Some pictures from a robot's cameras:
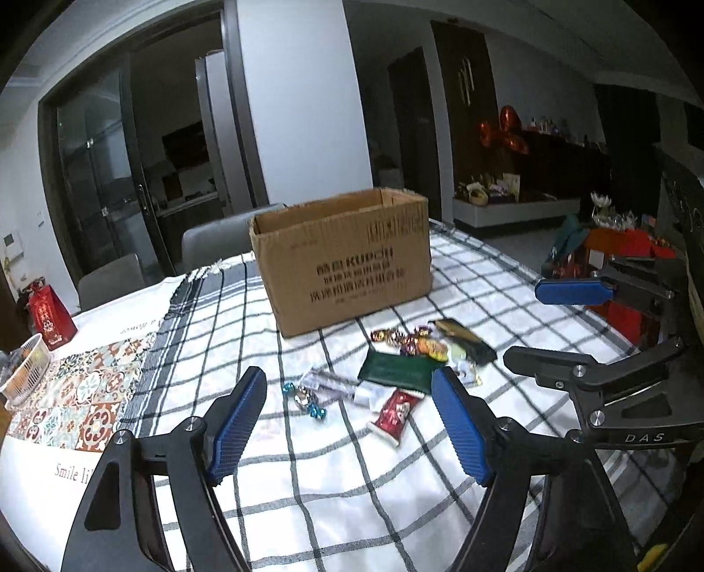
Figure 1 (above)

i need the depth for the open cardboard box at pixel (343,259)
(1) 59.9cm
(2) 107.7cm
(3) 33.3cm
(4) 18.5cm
3
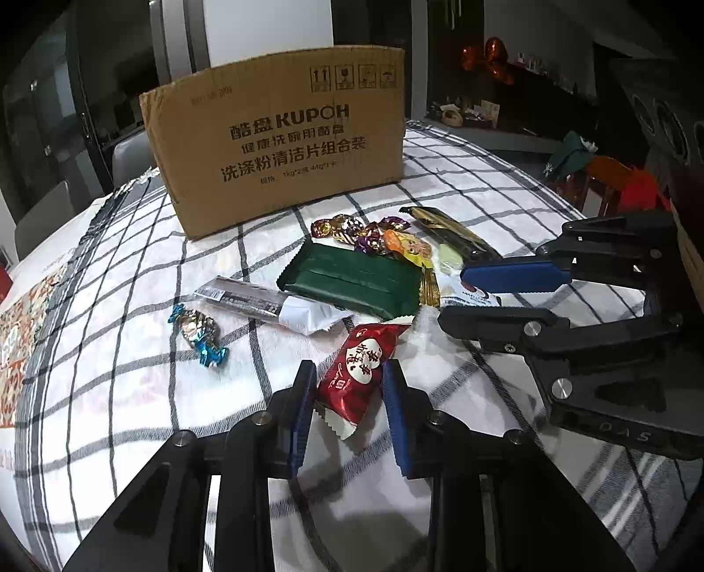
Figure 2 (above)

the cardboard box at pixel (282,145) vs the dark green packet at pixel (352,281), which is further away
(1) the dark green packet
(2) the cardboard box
2
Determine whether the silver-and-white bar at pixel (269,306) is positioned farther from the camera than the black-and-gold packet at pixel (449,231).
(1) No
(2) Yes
1
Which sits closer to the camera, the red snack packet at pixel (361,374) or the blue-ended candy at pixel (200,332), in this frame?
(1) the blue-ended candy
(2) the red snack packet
2
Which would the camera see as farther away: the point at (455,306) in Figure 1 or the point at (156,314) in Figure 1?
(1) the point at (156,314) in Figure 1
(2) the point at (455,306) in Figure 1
1
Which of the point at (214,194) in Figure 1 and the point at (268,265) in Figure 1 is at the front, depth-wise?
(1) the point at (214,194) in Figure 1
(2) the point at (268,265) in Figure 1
2
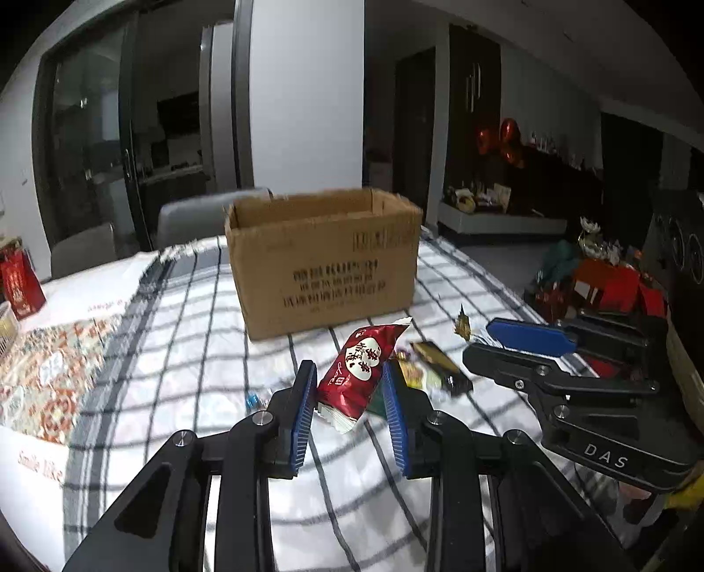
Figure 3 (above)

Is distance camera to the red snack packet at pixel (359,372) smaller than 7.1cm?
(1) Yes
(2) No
2
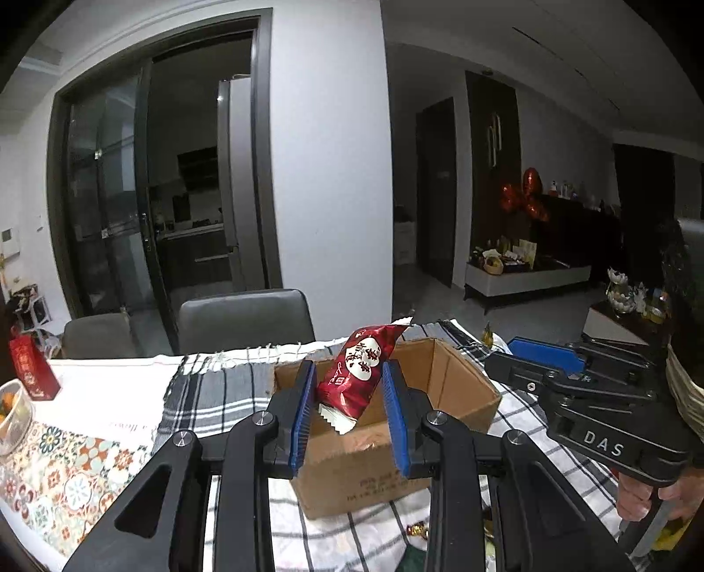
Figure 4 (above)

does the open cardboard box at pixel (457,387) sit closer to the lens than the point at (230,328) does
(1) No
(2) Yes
2
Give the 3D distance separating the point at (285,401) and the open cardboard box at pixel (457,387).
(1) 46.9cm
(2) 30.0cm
2
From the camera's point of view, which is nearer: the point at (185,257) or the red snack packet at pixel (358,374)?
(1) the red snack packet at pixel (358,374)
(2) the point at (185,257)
1
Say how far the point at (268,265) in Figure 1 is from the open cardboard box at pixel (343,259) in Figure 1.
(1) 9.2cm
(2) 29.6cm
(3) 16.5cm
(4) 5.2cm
1
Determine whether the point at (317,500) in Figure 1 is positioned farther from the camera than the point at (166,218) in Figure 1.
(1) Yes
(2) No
2
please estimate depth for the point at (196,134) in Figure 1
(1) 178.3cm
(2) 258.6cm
2
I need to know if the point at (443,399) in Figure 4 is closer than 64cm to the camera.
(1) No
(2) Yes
2
